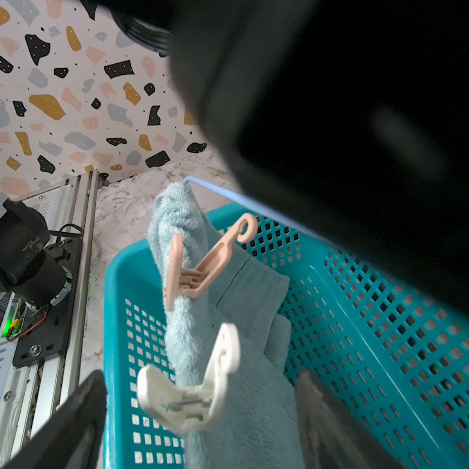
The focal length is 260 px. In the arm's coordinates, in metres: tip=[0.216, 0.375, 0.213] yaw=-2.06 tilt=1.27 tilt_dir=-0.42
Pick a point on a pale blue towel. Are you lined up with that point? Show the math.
Pale blue towel: at (257, 294)
Spot straight below the gripper: (247, 465)
Offset right in the picture ≈ 0.030 m
Offset up in the picture ≈ 0.141 m
Picture right, in the arm's axes = (cos(yaw), sin(yaw)) = (cos(-2.06), sin(-2.06)) = (-0.470, -0.883)
Picture up, in the arm's axes = (-sin(yaw), cos(yaw)) = (0.883, -0.470)
Move = offset right · picture right + offset up · picture up = 0.030 · (-0.470, -0.883) + 0.141 · (0.883, -0.470) = (0.110, -0.093) m
New position = tip + move = (0.216, 0.375) + (0.110, -0.093) = (0.326, 0.282) m
Length of the move = √(0.110² + (-0.093)²) = 0.144 m
Lined up (within 0.02 m)? 0.144 ≥ 0.02, so no
